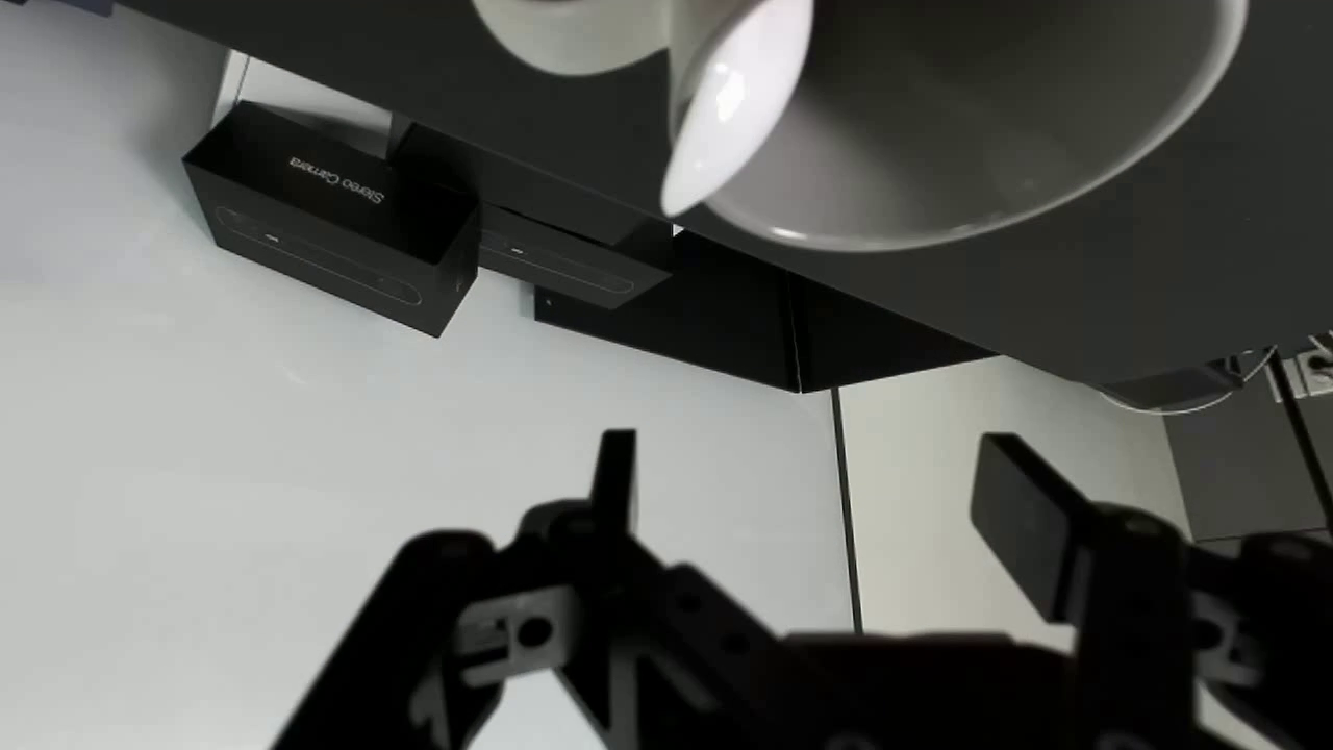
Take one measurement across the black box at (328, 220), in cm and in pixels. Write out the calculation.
Actual size ~ 11.8 cm
Endpoints: (302, 280), (358, 151)
Apparent size = sqrt((358 - 302)**2 + (280 - 151)**2) = 141 px
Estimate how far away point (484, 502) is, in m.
0.752
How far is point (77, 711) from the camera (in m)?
0.533
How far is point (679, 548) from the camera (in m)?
0.898
